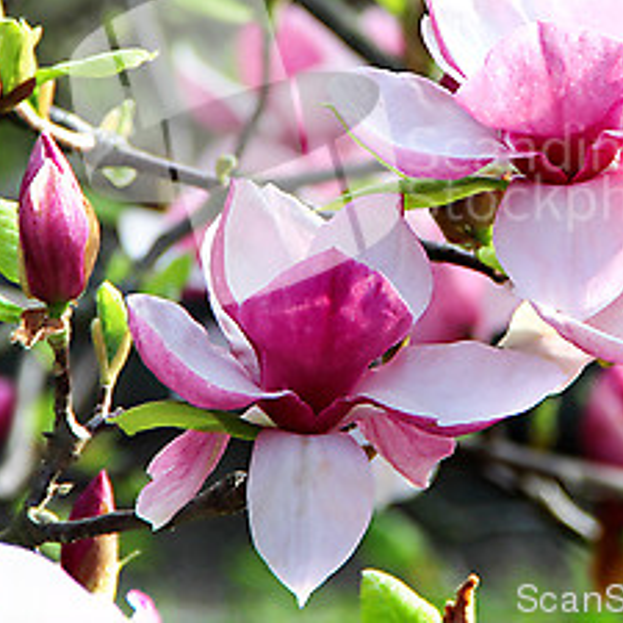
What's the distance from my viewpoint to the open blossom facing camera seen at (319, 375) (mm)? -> approximately 703 millimetres
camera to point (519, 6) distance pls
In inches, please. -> approximately 29.7 inches
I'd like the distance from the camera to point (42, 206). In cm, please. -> approximately 71.7 centimetres
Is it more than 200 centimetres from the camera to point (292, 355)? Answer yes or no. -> no
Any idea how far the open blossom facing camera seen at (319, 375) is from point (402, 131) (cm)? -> approximately 8.0 centimetres
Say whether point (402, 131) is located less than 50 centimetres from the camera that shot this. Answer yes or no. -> no
